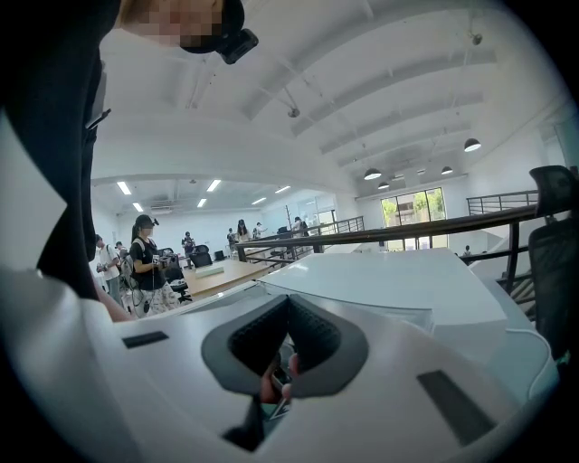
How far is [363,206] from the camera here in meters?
5.313

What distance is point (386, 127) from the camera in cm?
296.5

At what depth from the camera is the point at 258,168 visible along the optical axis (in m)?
2.732

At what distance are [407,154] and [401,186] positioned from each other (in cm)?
138.5

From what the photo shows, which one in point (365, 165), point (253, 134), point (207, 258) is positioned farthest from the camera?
point (365, 165)

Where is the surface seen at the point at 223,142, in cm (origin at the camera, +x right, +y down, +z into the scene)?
(-127.9, -164.9, 218.9)

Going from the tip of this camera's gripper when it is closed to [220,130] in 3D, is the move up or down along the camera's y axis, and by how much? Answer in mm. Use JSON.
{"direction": "up", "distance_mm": 1971}

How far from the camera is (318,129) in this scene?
135.20 inches

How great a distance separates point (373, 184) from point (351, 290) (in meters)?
6.435

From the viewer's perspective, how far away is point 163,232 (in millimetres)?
4536

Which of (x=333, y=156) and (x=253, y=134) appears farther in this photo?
(x=333, y=156)

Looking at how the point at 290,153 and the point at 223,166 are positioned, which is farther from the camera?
the point at 290,153

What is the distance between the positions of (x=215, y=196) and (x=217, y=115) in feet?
12.924

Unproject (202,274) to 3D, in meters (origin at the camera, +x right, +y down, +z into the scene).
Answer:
(-1.016, 0.524, 1.375)

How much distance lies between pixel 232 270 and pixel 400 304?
162.7 centimetres

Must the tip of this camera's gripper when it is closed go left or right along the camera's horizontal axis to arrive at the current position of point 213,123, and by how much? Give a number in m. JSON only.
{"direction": "left", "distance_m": 1.489}

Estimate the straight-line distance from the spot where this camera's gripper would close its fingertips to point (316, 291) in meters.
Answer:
0.153

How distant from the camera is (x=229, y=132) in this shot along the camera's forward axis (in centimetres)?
228.2

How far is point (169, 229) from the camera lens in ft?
15.483

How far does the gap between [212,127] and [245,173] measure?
1.121 metres

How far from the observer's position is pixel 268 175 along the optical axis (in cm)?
290.2

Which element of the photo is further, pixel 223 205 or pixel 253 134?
pixel 223 205

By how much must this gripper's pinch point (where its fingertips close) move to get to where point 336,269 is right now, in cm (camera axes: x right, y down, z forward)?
(12.2, 4.7, 22.0)

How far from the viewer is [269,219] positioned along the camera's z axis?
5523 millimetres

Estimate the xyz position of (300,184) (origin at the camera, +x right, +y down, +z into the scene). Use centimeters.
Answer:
(29.3, -126.4, 371.2)

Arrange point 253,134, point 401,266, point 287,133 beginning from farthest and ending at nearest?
1. point 287,133
2. point 253,134
3. point 401,266

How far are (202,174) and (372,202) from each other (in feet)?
19.146
